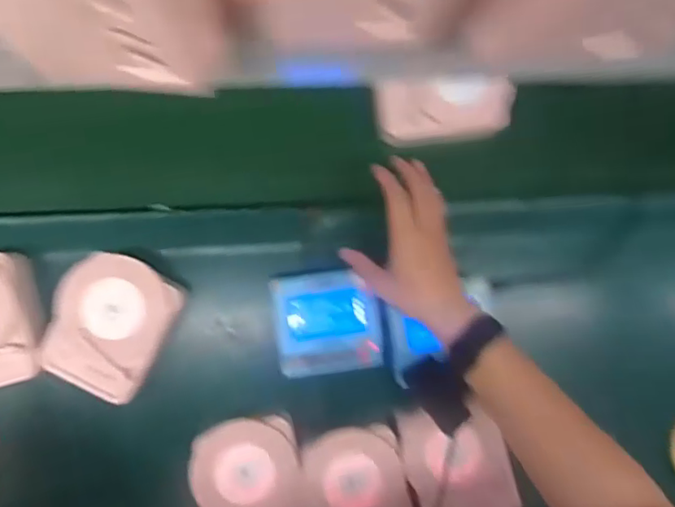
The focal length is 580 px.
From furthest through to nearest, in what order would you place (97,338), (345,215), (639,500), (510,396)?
1. (345,215)
2. (97,338)
3. (510,396)
4. (639,500)

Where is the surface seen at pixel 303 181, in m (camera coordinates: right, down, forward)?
(-0.037, -0.079, 0.632)

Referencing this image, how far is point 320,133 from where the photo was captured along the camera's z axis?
2.020 ft

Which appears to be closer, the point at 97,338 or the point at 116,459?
the point at 97,338

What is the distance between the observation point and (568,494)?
44.0 centimetres

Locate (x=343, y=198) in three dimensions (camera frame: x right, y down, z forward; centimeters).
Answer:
(0.6, -5.8, 61.9)

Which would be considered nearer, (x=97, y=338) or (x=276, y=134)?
(x=97, y=338)

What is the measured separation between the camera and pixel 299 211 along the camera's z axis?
0.64 metres

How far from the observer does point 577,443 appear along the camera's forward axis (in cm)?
44.8

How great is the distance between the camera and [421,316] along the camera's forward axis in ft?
1.67

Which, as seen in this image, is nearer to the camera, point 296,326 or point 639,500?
point 639,500

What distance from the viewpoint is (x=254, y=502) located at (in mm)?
566

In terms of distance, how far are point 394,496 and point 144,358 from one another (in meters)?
0.28

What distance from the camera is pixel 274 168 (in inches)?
25.18

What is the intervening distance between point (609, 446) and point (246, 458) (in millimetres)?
324

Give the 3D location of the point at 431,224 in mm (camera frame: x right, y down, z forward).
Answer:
(86, -27, 531)

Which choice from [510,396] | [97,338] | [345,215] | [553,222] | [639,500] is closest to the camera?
[639,500]

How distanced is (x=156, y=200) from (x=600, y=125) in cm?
47.1

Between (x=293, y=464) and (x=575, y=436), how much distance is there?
262 mm

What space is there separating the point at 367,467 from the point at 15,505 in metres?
0.36

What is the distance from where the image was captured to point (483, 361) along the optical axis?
1.586 feet

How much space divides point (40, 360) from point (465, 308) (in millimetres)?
403

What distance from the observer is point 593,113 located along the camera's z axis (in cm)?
57.5
